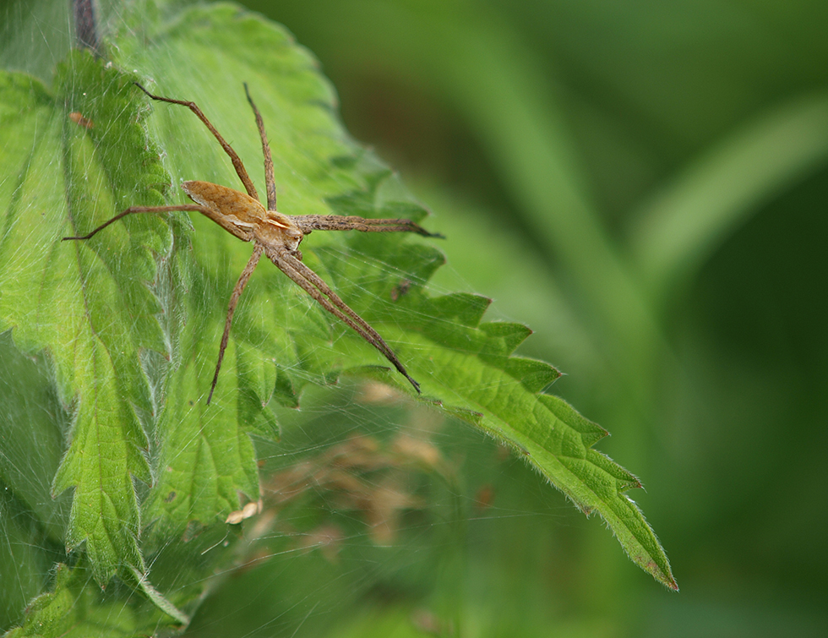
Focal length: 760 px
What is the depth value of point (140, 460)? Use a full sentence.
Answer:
The distance from the camera to point (140, 460) is 6.2 cm.
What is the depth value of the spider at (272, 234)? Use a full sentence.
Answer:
The distance from the camera to the spider at (272, 234) is 7.5 cm.
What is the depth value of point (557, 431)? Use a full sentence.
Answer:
The distance from the camera to point (557, 431) is 6.3 cm.
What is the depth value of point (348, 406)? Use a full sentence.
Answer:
The distance from the camera to point (348, 406) is 7.3 cm.
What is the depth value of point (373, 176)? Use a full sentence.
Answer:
The distance from the camera to point (373, 176) is 8.3 cm.
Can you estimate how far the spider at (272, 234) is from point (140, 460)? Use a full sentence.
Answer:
The Euclidean distance from point (140, 460) to the spider at (272, 234) measures 2.5 cm.
